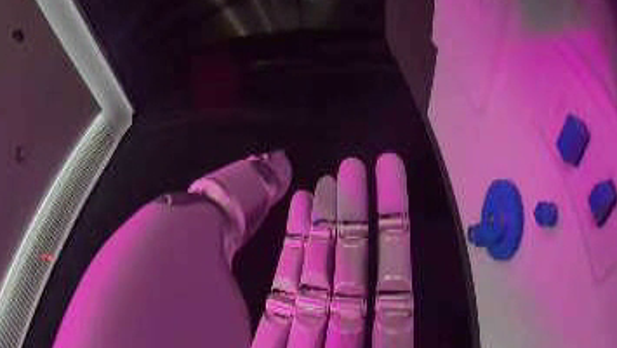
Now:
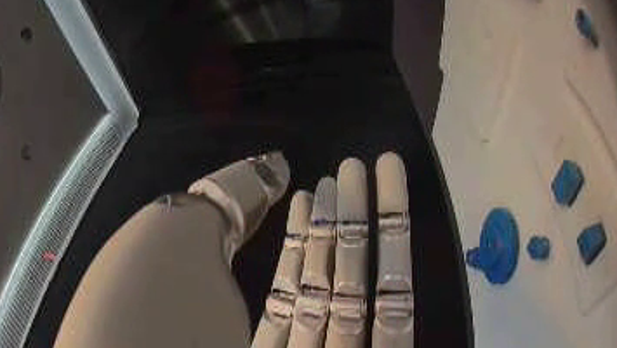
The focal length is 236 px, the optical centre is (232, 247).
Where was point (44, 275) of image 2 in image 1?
[41, 276]
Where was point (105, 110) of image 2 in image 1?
[98, 108]
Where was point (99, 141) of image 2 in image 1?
[94, 140]
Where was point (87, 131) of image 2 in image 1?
[82, 130]
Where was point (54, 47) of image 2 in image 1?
[47, 47]
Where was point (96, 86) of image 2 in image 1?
[90, 85]
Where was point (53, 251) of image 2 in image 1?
[49, 251]
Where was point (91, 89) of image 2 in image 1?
[84, 88]
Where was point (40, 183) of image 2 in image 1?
[35, 184]
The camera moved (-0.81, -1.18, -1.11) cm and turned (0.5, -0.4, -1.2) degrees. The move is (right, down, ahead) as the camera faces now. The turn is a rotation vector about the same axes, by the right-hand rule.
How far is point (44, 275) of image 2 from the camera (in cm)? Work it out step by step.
Same point in image 1: (41, 276)
Lens distortion: too large to triangulate
Depth: about 119.6 cm
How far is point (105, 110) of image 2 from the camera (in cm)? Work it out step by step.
Same point in image 1: (98, 108)
Lens distortion: too large to triangulate
Depth: about 152.9 cm
